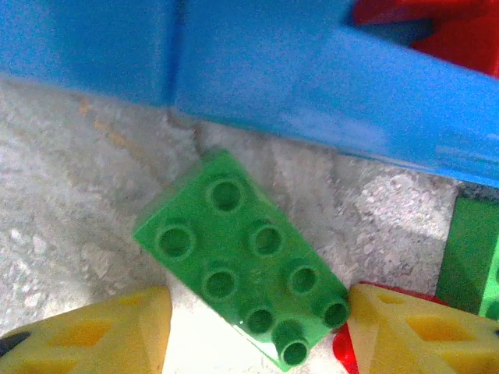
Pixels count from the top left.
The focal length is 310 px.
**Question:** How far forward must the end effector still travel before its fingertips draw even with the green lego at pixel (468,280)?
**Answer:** about 0.019 m

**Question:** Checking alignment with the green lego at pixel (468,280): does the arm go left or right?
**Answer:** right

